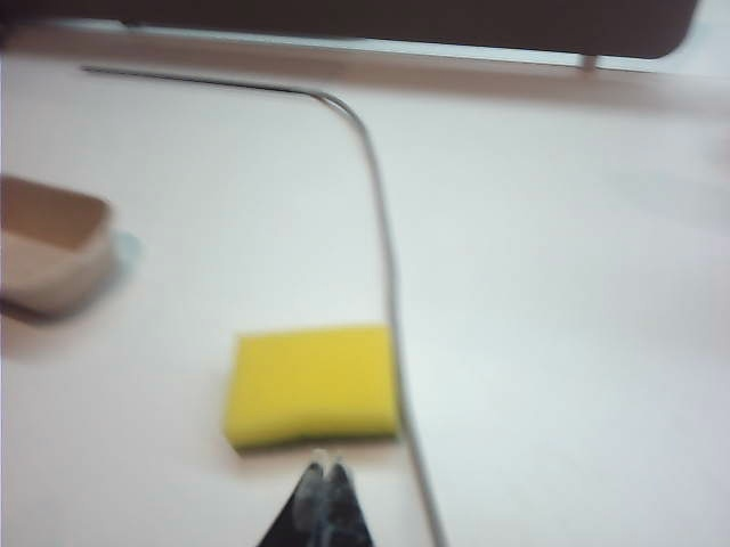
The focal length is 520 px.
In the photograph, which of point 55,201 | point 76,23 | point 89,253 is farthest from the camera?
point 76,23

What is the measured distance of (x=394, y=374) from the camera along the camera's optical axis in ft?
1.19

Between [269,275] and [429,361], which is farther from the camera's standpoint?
[269,275]

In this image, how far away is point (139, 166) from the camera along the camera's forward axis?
57.4 cm

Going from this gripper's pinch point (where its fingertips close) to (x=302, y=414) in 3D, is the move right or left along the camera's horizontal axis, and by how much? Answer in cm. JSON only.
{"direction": "left", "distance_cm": 3.2}

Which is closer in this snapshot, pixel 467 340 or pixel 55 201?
pixel 467 340

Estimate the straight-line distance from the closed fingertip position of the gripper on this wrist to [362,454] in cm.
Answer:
23.9

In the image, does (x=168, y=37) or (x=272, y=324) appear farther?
(x=168, y=37)

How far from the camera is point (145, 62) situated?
77.5 centimetres

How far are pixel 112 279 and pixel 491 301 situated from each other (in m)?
0.32

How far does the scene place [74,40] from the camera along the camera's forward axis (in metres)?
0.85

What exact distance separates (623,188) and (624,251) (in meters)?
0.09

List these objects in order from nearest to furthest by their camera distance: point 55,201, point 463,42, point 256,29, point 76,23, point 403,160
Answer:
point 55,201
point 403,160
point 463,42
point 256,29
point 76,23

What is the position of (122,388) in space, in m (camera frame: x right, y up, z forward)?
(-0.176, -0.082, 0.369)

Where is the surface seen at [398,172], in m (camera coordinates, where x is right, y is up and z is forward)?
(0.028, 0.102, 0.535)

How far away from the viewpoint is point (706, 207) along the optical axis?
46.6cm

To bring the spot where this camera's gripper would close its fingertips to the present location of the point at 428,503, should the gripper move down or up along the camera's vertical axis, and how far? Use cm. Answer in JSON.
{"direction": "down", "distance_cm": 9.5}

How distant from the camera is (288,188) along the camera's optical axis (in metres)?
0.53

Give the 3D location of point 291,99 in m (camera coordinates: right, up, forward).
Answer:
(-0.102, 0.220, 0.664)

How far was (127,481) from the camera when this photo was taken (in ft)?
1.04

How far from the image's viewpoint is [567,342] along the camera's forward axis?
1.216ft

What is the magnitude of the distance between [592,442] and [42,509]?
33.3 cm

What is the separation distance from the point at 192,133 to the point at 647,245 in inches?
19.69

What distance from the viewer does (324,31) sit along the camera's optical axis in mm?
730

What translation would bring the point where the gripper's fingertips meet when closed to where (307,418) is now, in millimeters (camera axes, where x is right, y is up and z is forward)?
(-29, -50, 213)

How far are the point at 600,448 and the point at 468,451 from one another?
0.08 m

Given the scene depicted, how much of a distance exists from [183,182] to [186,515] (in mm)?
351
